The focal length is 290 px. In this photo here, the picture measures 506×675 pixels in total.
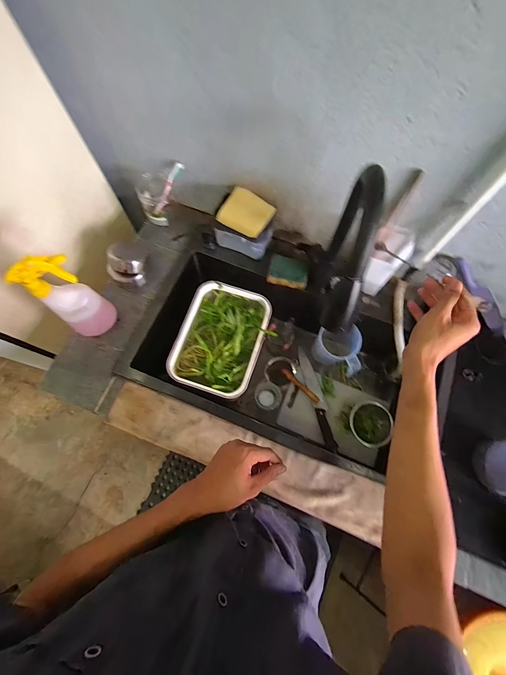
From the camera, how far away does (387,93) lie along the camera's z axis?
422mm

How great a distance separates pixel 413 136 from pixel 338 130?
117 mm

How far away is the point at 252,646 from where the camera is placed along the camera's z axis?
0.924 feet

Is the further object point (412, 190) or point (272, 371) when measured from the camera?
point (272, 371)

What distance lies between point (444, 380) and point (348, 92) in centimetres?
60.9

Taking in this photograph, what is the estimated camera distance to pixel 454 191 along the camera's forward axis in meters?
0.50

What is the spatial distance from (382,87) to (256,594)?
0.69 metres

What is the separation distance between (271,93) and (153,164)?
37.4 cm

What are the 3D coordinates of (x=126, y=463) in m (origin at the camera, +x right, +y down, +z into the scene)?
(-0.630, 0.630, 1.444)

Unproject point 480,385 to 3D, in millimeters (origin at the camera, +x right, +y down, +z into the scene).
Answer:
(519, 110, 660)

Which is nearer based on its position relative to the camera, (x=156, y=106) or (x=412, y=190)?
(x=412, y=190)

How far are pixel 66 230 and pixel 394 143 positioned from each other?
0.77 m

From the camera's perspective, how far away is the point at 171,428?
63.4cm

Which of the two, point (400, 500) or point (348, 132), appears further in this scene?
point (348, 132)

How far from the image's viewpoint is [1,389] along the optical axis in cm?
157.6

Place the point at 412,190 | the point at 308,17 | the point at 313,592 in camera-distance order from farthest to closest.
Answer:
the point at 412,190 → the point at 313,592 → the point at 308,17

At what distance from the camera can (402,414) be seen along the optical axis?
0.42 meters

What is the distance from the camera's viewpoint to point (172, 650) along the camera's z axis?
24.6cm

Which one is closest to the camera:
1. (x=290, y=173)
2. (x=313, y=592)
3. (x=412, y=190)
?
(x=313, y=592)

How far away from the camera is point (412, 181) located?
20.10 inches

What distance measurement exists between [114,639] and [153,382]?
452 mm

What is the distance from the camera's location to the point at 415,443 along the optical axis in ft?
1.32

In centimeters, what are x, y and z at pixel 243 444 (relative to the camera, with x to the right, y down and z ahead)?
(-1.4, 16.0, 43.2)
